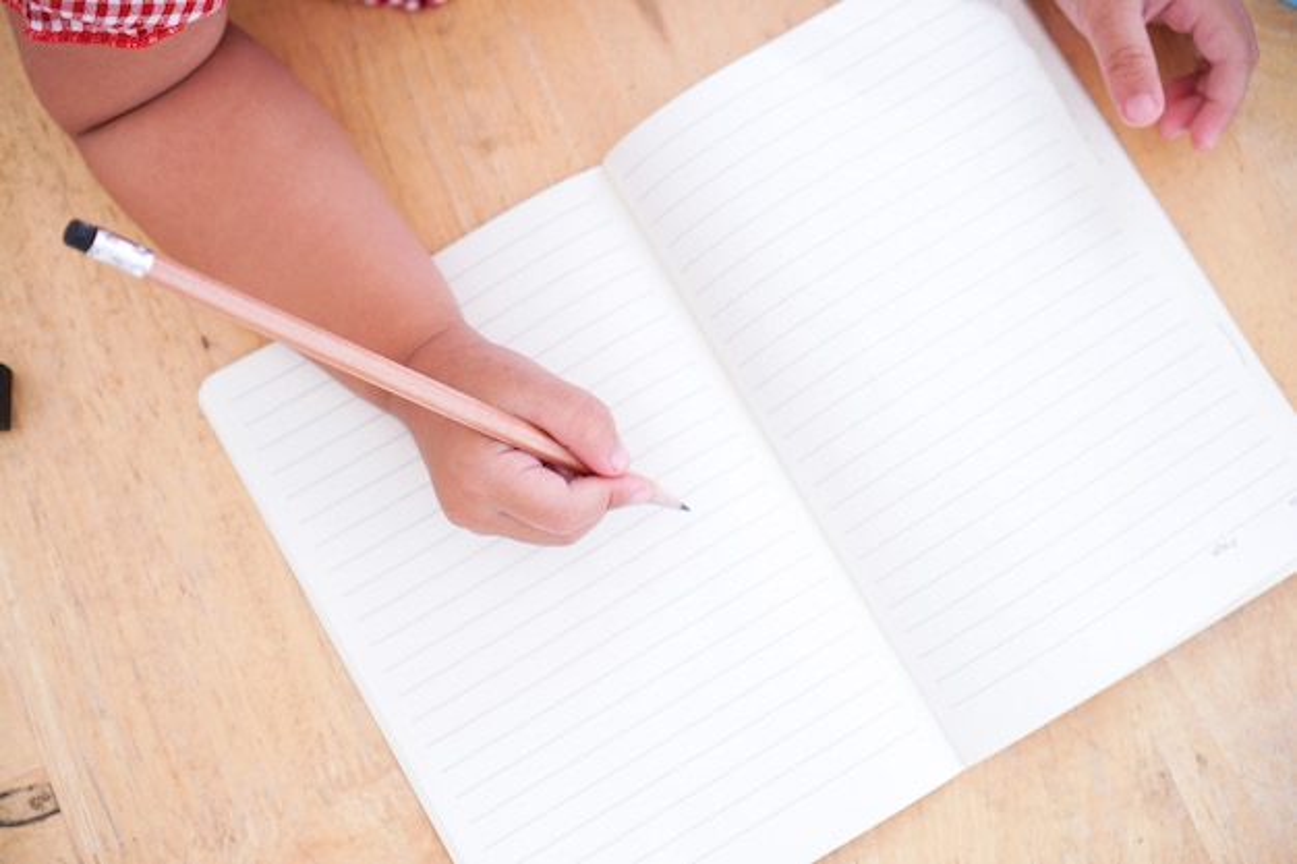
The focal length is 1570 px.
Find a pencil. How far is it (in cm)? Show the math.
Location: (330, 351)
Endpoints: (69, 226), (684, 506)
Apparent size = sqrt((684 - 69)**2 + (506 - 226)**2) = 676 px
Physical size ~ 17.5 cm
Depth = focal length * physical size / apparent size = 1570 * 17.5 / 676 = 40.6 cm
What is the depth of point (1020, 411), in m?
0.505
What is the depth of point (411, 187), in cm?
52.8
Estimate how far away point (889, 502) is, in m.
0.504
